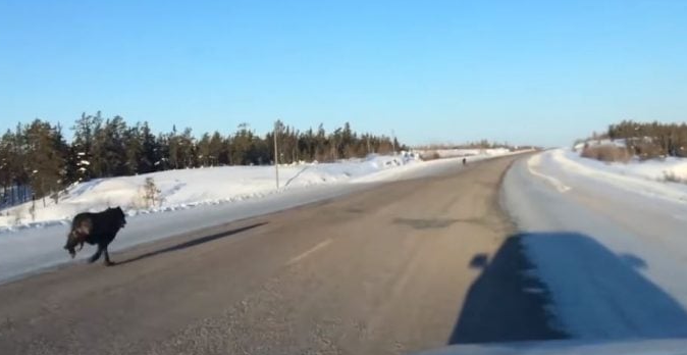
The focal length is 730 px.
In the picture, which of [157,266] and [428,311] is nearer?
[428,311]

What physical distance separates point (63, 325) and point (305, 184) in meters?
43.8

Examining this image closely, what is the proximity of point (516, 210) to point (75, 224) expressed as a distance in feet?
43.2

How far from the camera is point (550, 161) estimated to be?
247ft

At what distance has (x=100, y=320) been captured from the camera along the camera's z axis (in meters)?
7.82

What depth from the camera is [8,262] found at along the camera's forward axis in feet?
43.3

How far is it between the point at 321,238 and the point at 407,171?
4563cm

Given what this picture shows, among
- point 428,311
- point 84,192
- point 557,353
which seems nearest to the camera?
point 557,353

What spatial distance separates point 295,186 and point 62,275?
124ft

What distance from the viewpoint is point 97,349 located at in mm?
6642

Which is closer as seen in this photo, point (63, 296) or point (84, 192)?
point (63, 296)

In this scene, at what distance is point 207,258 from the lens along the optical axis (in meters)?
12.7

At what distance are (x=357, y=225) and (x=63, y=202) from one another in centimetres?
5346

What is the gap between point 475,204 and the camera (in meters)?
24.0

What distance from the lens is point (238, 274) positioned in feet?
35.6

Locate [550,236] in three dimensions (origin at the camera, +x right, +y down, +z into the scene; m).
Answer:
(4.24, 1.20, 15.00)

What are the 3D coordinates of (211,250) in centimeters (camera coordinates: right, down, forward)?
(-250, 138, 1395)

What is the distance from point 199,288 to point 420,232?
767 cm

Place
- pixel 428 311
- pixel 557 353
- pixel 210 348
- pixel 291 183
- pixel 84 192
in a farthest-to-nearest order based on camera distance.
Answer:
pixel 84 192 → pixel 291 183 → pixel 428 311 → pixel 210 348 → pixel 557 353

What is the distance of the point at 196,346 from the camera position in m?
6.67

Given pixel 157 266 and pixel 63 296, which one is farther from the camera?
pixel 157 266

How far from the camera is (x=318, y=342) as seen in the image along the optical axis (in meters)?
6.79

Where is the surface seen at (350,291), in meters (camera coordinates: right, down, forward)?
(0.09, 1.46, 9.42)
